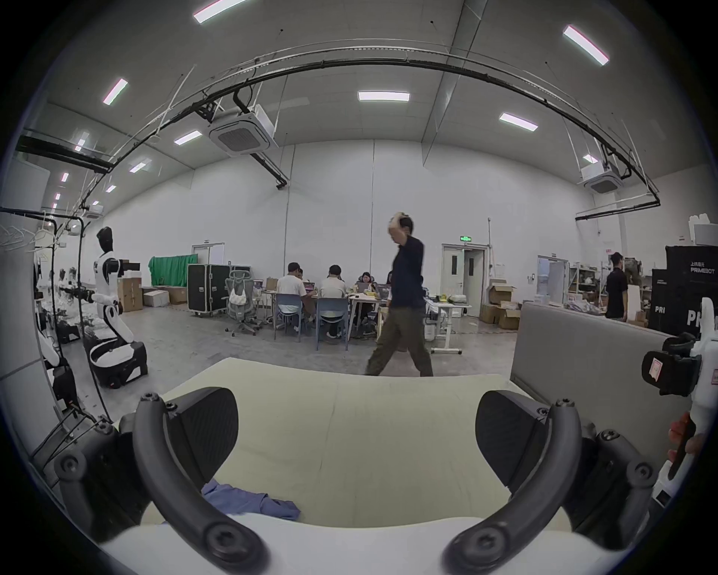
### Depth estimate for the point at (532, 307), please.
About 38.9in.

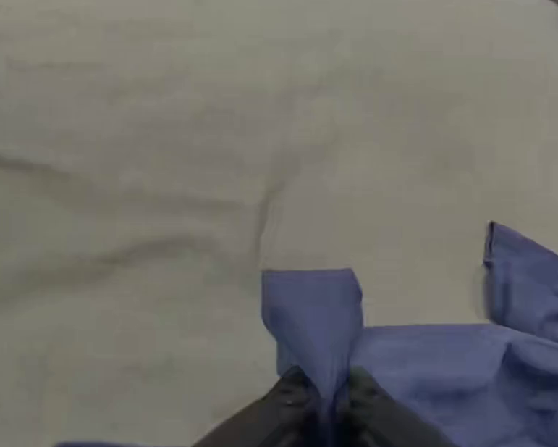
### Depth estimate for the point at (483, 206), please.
About 13.2in.

